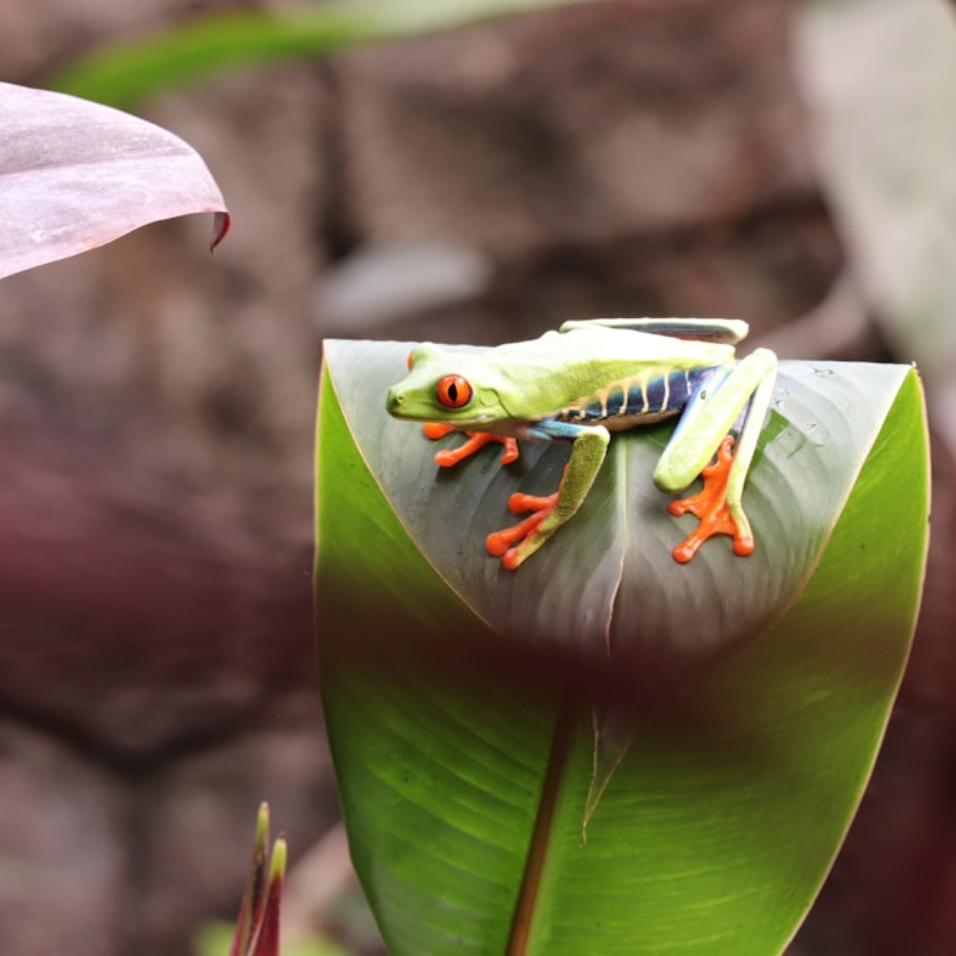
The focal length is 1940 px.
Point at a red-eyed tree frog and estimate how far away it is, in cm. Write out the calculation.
Pixel: (605, 404)
Opposite edges: (387, 402), (763, 422)
Size in pixels = sqrt((763 - 387)^2 + (422 - 402)^2) = 377 px
True size ≈ 5.2 cm
Distance from the camera = focal length * true size / size in pixels = 1940 * 5.2 / 377 = 26.8 cm
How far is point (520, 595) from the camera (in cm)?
22.3
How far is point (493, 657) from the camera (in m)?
0.130
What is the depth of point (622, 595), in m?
0.223
